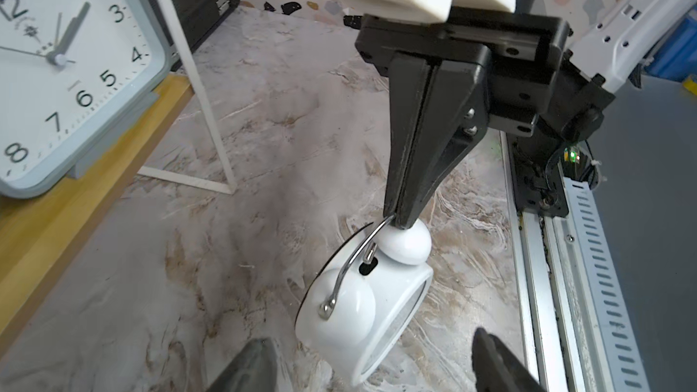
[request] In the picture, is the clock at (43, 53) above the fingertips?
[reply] yes
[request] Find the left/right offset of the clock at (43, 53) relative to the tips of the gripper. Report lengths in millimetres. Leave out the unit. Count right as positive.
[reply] -190
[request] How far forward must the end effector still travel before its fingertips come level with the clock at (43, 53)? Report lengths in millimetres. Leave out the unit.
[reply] 132
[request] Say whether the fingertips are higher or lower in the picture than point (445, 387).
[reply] higher
